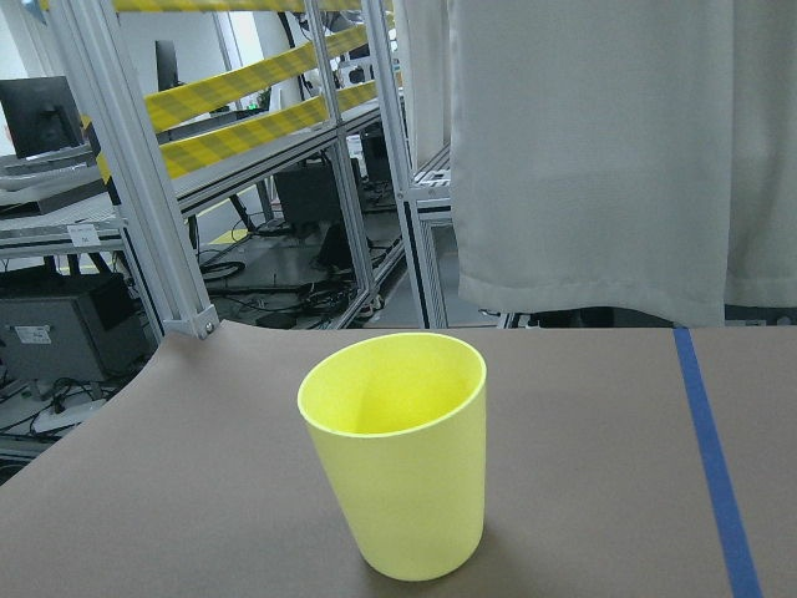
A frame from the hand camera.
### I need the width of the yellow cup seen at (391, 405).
2.7 inches

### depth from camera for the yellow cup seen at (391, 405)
11.3 inches

